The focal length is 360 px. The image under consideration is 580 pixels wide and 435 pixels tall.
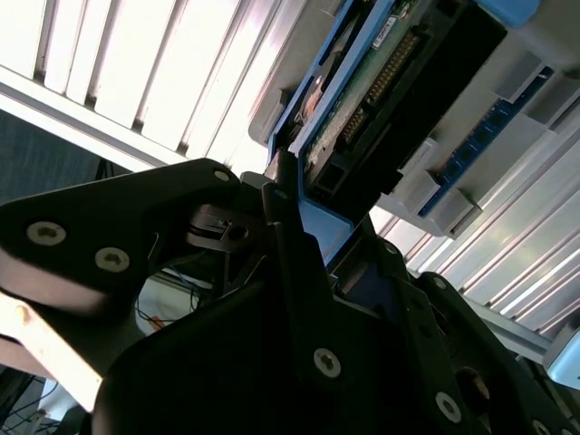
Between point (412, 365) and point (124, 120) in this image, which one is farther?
point (124, 120)

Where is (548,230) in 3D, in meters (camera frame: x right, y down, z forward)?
(0.247, 0.015, 0.338)

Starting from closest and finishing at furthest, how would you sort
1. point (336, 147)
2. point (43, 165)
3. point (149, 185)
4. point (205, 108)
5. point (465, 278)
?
point (149, 185) → point (336, 147) → point (205, 108) → point (465, 278) → point (43, 165)

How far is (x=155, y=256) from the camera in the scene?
93mm

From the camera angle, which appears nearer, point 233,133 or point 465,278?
point 233,133

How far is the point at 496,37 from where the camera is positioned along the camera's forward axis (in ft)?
0.32

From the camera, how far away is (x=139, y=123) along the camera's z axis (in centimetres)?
29.7

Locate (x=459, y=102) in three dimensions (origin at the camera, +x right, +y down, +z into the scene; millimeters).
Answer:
(129, -86, 271)

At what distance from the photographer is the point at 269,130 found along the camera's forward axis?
0.928 feet

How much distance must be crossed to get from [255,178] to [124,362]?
0.261 feet

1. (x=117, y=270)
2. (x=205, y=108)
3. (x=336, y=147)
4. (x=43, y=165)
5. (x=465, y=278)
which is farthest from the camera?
(x=43, y=165)

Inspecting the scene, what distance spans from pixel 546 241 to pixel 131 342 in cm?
39.4

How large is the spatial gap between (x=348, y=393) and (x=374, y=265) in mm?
56

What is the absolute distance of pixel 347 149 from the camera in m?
0.12

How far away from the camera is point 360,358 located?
0.249 feet

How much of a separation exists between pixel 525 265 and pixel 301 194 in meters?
0.34

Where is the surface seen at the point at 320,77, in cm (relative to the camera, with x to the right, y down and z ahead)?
(1.7, -7.4, 19.2)

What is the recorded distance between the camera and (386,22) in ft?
0.39

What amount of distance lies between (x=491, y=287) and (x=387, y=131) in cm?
33.6

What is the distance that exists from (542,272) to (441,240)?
0.12m

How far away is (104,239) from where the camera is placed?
0.07 metres

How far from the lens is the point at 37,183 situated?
4.184 ft

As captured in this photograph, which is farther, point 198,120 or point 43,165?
point 43,165
